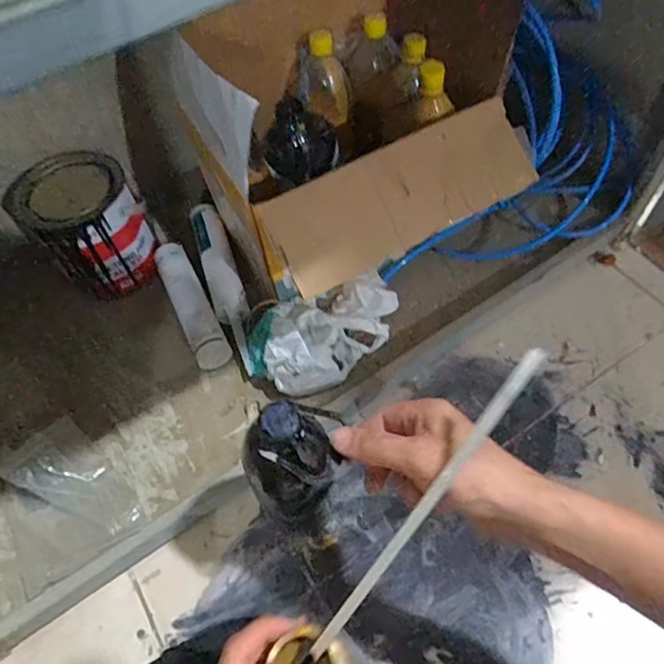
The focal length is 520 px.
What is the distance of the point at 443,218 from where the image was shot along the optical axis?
629 millimetres

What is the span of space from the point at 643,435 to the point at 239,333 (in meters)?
0.557

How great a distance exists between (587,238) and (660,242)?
12.6 centimetres

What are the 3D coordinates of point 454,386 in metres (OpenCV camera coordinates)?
(0.177, 0.079, 0.750)

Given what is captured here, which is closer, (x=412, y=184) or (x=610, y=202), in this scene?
(x=412, y=184)

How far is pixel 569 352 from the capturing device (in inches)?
29.23

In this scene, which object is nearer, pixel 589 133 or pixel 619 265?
pixel 589 133

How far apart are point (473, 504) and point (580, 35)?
0.642 metres

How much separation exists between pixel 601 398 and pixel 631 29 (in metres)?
0.466

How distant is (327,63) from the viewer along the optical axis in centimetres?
72.3

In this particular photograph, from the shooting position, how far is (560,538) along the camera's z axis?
1.020ft

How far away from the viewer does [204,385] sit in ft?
2.362

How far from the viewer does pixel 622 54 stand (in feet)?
2.158

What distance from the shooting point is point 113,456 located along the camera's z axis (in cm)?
66.8

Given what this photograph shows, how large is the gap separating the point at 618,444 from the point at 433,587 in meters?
0.304

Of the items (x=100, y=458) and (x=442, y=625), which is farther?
(x=100, y=458)

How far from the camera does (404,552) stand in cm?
62.9

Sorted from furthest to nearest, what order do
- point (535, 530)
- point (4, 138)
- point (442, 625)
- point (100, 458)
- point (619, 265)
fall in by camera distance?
1. point (619, 265)
2. point (4, 138)
3. point (100, 458)
4. point (442, 625)
5. point (535, 530)

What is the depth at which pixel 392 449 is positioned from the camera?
34.6 centimetres

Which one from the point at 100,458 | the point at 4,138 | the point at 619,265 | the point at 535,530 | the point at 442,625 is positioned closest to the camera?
the point at 535,530

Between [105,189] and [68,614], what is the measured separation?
0.545 m

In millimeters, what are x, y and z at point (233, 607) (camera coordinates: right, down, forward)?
(-116, 323, 609)

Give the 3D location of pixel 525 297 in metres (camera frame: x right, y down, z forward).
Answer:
(0.287, -0.051, 0.771)
